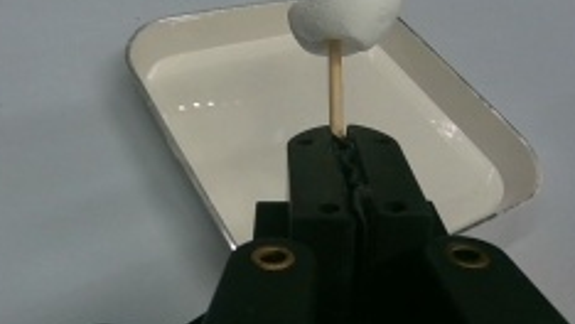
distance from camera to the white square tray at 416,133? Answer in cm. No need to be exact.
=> I'd say 26 centimetres.
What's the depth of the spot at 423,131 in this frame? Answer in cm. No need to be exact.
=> About 26 centimetres from the camera.
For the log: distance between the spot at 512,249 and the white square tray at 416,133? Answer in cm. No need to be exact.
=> Around 7 centimetres.
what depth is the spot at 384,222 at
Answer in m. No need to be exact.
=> It's about 0.08 metres away.
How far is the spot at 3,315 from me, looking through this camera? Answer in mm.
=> It's 164 millimetres away.
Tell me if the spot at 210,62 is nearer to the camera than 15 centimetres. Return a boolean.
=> False
